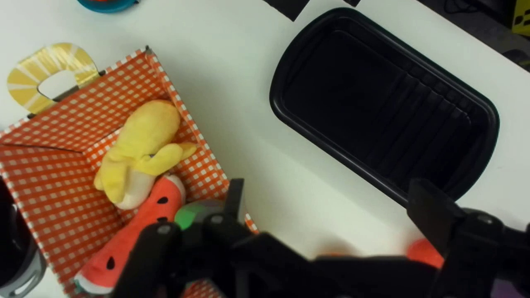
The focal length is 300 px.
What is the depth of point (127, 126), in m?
0.326
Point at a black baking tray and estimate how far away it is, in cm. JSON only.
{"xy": [403, 123], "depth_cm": 36.7}
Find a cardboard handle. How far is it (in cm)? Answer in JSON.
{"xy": [59, 57], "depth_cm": 27.5}
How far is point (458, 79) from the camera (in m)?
0.342
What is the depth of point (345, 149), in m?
0.369
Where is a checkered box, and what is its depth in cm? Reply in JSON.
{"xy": [56, 144], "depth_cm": 34.2}
